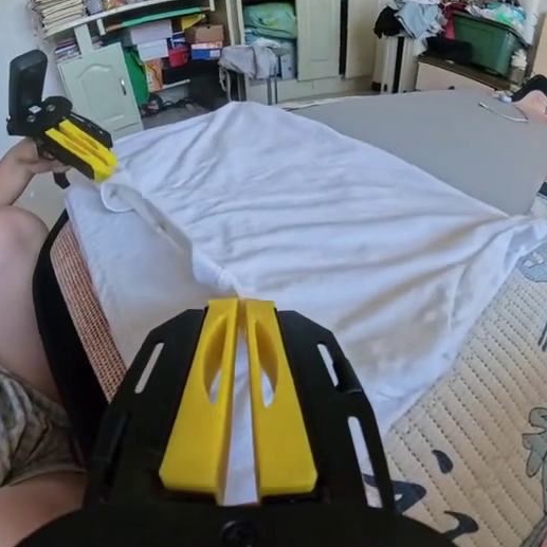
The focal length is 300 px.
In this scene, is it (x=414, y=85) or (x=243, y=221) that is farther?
(x=414, y=85)

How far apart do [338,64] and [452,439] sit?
115.10 inches

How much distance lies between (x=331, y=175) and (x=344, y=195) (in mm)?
48

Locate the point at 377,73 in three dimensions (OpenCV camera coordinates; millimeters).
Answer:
(1014, -1916, 2438)

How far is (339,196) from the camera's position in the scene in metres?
0.342

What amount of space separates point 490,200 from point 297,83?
244.2 cm

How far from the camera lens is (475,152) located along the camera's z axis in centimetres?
46.5

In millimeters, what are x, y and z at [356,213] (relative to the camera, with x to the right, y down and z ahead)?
(91, -67, 320)

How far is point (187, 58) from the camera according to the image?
1.987 meters

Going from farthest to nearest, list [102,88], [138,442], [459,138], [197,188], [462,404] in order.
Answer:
[102,88] → [459,138] → [197,188] → [462,404] → [138,442]

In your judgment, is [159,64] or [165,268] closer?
[165,268]

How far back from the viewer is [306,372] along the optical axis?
0.269ft

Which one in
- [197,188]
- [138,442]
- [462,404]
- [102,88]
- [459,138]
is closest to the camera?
[138,442]

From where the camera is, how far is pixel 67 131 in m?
0.271

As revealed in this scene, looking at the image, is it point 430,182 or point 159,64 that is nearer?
point 430,182

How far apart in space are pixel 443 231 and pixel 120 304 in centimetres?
33.8

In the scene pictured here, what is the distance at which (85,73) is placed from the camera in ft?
4.838

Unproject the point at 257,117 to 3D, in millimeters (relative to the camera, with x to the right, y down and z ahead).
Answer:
(-26, -300, 535)

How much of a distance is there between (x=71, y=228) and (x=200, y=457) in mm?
374

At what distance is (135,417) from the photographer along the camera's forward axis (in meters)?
0.064

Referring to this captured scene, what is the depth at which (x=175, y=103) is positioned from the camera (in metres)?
2.345

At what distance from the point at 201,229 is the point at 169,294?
8.8cm

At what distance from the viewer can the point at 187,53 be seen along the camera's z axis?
194.9 centimetres
